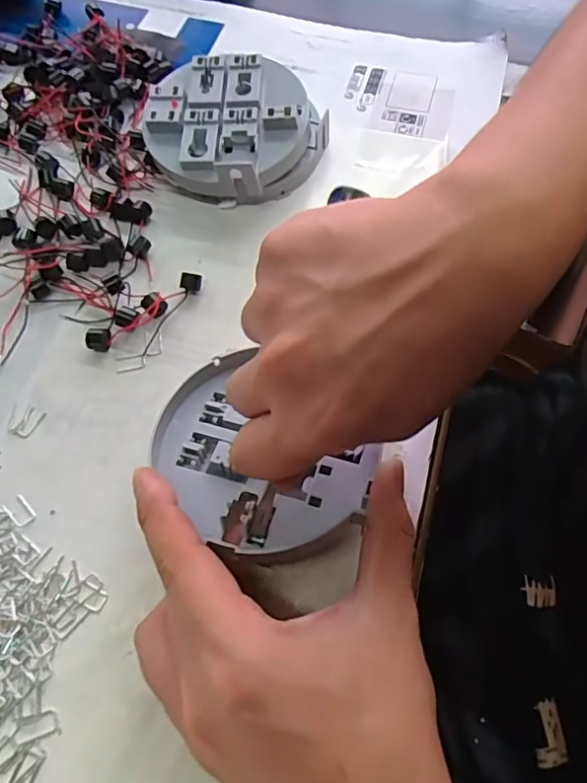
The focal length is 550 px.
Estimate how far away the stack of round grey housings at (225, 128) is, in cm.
35.1
